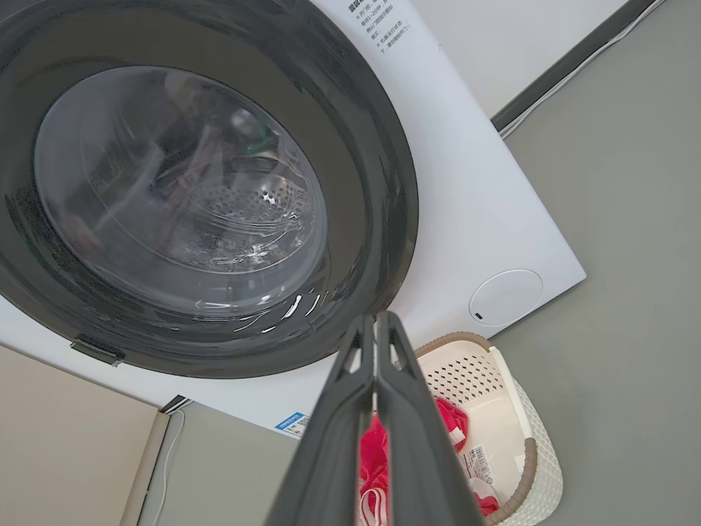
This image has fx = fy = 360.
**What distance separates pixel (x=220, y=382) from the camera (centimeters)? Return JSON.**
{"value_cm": 59.2}

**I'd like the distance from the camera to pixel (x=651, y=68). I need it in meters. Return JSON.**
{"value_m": 0.623}

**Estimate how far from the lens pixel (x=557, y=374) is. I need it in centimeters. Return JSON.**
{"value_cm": 48.8}

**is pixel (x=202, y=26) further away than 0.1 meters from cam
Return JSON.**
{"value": true}

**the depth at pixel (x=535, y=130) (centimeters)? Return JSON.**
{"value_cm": 76.8}

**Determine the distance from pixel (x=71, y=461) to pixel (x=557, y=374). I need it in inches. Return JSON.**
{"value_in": 50.7}

